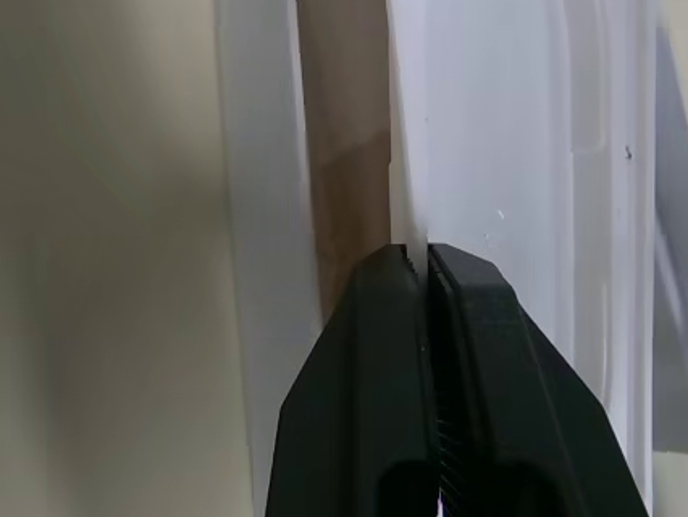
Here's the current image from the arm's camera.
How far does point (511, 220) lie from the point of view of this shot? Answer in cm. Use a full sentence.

Relative to the camera, point (511, 220) sits at a depth of 14.3 centimetres.

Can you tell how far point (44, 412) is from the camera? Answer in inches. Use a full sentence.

In camera coordinates, point (44, 412) has a depth of 4.0 inches.

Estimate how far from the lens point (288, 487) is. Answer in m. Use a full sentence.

Looking through the camera, point (288, 487) is about 0.062 metres away.

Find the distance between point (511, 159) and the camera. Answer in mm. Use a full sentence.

Seen from the camera, point (511, 159) lies at a depth of 141 millimetres.

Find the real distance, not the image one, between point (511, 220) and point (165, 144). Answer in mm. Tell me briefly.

Straight-line distance, point (511, 220) to point (165, 144): 76 millimetres.

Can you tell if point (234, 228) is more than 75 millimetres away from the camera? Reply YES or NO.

YES

